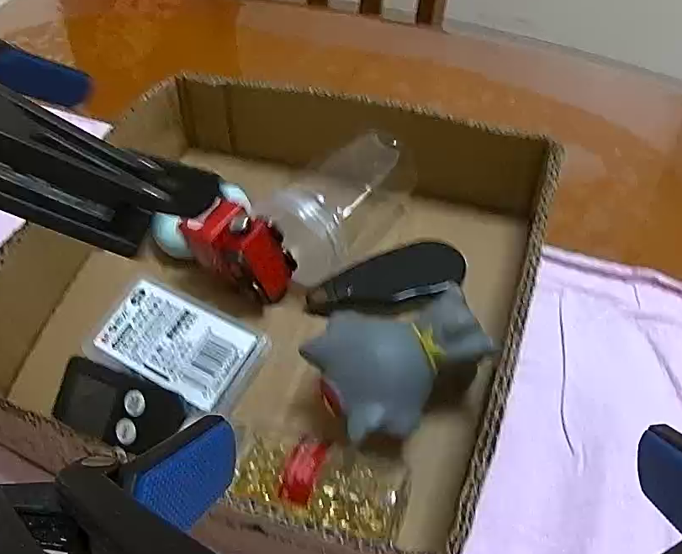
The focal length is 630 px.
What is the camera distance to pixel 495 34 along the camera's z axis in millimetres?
2041

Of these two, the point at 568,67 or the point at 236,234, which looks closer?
the point at 236,234

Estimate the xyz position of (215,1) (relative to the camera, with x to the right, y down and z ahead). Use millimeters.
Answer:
(-146, -300, 634)

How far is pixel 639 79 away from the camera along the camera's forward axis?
1.721 feet

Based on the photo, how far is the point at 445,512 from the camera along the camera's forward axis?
0.256 m

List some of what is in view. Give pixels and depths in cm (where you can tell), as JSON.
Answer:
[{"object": "labelled clear packet", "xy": [179, 344]}, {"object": "small black timer", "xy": [112, 407], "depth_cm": 27.9}, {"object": "red toy truck", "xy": [238, 243], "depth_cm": 30.1}, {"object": "open cardboard box", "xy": [511, 293]}]

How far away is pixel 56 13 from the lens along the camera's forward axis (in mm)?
647

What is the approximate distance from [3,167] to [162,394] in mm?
151

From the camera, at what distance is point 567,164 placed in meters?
0.437

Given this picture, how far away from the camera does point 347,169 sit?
0.336 metres

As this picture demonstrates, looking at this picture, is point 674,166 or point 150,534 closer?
point 150,534

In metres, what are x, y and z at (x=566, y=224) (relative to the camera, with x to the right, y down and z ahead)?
(0.148, -0.035, 0.393)

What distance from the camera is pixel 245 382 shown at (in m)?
0.298

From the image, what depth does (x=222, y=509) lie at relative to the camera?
201mm

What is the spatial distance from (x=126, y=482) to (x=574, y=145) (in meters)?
0.436

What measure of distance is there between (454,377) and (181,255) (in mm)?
173

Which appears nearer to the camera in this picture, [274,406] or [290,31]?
[274,406]

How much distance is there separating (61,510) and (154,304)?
24.0 cm
